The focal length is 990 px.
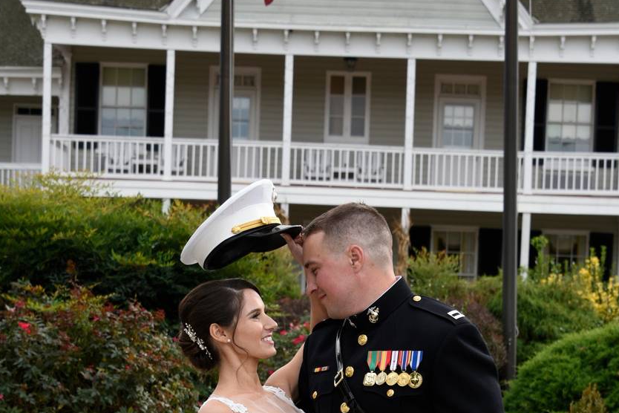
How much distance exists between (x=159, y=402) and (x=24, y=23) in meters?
19.2

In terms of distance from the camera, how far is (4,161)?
895 inches

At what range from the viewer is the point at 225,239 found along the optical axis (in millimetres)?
3471

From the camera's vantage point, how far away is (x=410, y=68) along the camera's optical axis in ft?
63.8

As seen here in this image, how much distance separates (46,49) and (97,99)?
1.88 meters

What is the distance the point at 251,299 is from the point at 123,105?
18.7 metres

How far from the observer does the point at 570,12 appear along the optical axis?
66.6 feet

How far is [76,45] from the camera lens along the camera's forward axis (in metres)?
21.1

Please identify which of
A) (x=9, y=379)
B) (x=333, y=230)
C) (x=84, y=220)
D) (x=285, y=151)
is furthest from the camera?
(x=285, y=151)

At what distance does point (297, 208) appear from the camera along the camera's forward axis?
21383 millimetres

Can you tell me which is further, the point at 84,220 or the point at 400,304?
the point at 84,220

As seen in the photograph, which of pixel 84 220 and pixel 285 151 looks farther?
pixel 285 151

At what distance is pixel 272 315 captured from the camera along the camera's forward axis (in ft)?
28.8

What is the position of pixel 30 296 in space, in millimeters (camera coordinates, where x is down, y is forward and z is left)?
(679, 7498, 2104)

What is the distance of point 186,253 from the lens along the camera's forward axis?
3569mm

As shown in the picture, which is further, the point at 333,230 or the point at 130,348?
the point at 130,348

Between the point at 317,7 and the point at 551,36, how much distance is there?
472cm

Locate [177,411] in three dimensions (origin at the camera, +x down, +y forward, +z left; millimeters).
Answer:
(1285, 6218, 829)

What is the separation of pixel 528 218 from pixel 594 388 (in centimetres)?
1292

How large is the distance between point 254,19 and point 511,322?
1130cm

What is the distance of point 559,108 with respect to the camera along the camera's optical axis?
70.6ft

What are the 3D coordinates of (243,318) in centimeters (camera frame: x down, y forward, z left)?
(40, 354, 24)

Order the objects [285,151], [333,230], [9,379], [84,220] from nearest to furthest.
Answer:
[333,230], [9,379], [84,220], [285,151]
